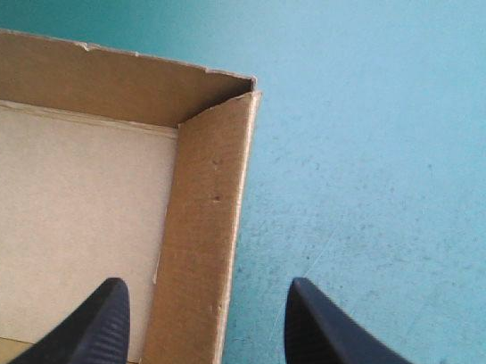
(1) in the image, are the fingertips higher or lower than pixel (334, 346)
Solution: In the image, the fingertips appear higher than pixel (334, 346).
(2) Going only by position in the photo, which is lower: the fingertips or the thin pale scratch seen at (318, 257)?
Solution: The fingertips are lower in the photo.
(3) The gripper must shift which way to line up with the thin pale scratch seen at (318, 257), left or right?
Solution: Right, I think.
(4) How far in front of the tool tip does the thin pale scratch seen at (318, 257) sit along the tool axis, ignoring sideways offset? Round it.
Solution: Around 7 inches to go.
